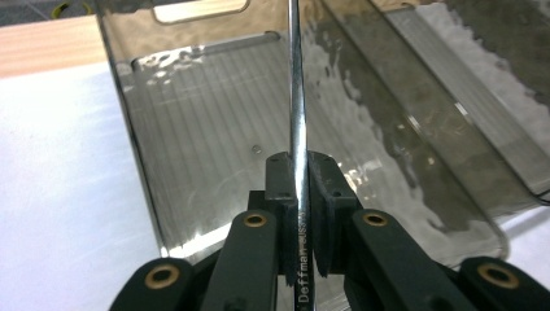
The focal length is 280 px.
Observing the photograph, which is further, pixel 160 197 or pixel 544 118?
pixel 544 118

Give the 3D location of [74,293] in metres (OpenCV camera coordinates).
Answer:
(-0.121, 0.083, 0.169)

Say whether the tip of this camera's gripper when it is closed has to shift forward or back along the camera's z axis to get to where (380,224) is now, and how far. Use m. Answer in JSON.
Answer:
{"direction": "back", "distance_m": 0.045}

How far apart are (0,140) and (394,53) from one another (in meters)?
0.30

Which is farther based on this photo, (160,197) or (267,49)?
(267,49)

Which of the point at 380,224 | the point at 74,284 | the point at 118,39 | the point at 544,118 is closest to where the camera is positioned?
the point at 380,224

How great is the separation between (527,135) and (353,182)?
0.20 m

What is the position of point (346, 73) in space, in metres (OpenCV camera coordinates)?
(0.054, -0.062, 0.211)

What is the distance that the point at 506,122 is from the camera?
281 millimetres

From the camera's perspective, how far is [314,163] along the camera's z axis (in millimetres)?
99

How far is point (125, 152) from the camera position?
0.21 m

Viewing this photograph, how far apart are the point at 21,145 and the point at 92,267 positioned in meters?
0.11

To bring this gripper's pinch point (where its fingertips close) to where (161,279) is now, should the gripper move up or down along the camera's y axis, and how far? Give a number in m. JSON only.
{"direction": "down", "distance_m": 0.018}

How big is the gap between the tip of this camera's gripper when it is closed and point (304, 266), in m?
0.04

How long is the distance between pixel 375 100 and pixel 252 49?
0.15m

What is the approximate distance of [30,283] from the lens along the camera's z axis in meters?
0.17

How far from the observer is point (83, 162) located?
8.17 inches

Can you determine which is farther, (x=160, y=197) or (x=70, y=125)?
(x=70, y=125)

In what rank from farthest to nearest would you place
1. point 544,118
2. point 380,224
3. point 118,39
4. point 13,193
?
point 544,118
point 118,39
point 13,193
point 380,224

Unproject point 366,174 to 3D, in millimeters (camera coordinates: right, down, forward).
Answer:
(74, 15, 227)

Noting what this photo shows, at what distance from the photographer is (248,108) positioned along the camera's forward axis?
0.25m

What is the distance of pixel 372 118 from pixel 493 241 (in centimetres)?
14.1

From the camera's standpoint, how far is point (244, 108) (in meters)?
0.25

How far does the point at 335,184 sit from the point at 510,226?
0.23 m

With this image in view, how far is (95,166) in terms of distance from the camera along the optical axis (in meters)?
0.21

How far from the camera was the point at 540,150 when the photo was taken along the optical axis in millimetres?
268

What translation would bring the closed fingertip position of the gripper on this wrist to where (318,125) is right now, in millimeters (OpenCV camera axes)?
(29, -34, 134)
